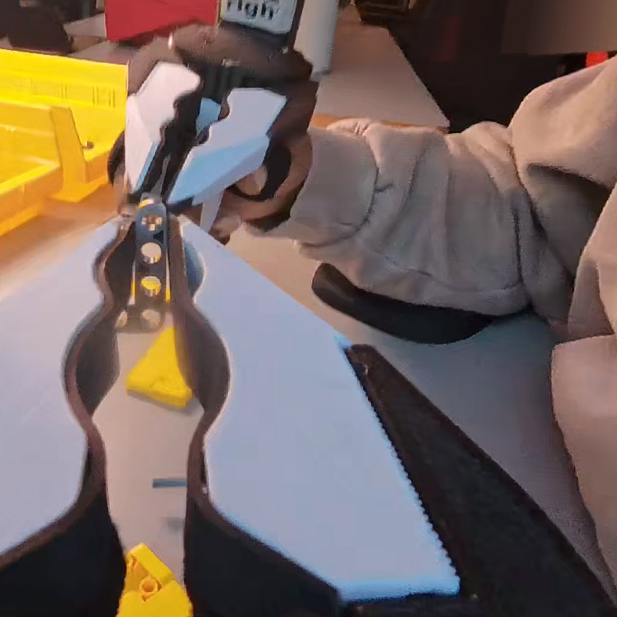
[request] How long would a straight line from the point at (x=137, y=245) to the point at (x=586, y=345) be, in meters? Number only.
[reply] 0.341
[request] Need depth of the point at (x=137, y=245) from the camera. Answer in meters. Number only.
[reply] 0.131
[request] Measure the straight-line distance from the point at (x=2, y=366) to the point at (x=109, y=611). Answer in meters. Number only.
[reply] 0.196
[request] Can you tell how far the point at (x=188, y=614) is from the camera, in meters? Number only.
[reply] 0.248
